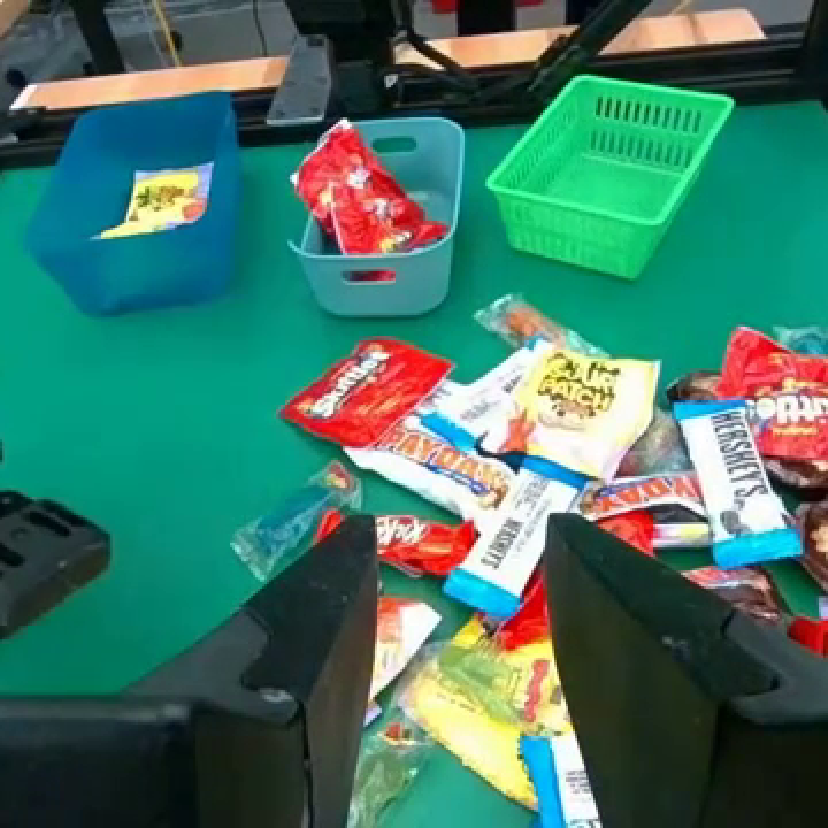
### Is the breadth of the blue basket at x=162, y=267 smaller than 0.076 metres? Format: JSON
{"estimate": false}

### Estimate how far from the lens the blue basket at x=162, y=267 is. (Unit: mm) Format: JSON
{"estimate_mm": 497}

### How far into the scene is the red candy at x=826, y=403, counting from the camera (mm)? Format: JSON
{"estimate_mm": 353}

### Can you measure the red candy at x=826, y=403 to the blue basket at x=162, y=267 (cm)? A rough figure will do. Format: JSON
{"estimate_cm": 40}

